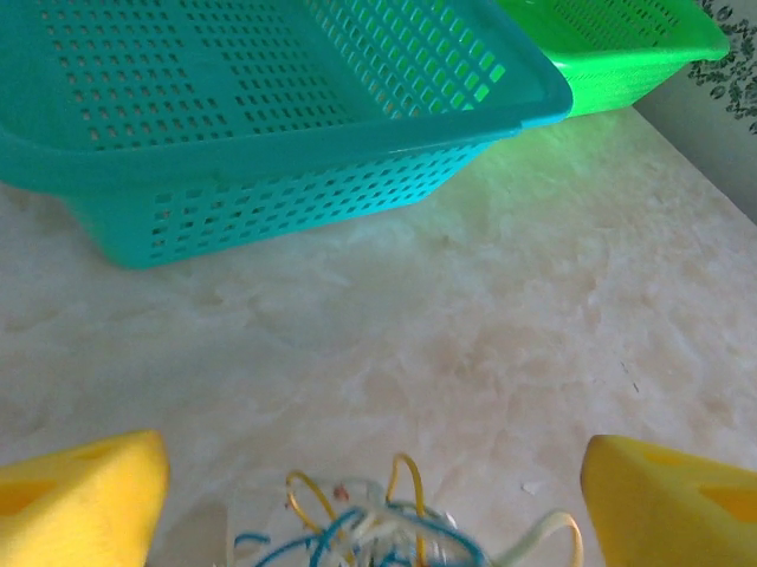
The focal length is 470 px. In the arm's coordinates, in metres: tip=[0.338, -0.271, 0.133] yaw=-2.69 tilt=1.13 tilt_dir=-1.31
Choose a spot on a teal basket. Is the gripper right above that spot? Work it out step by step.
Teal basket: at (237, 118)
Going straight down, the gripper lands at: (265, 538)
Offset right in the picture ≈ -0.053 m
Offset up in the picture ≈ 0.231 m
Picture right, in the arm's axes = (cos(yaw), sin(yaw)) = (cos(-2.69), sin(-2.69)) = (-0.900, -0.436)
Picture up, in the arm's axes = (-sin(yaw), cos(yaw)) = (0.436, -0.900)
Move = offset right × picture right + offset up × picture up = -0.053 × (-0.900, -0.436) + 0.231 × (0.436, -0.900) = (0.148, -0.185) m
Target = tip + move = (0.338, -0.271) + (0.148, -0.185) = (0.486, -0.456) m
Distance to move = √(0.148² + (-0.185)²) = 0.237 m
Lined up (within 0.02 m)? 0.237 ≥ 0.02, so no
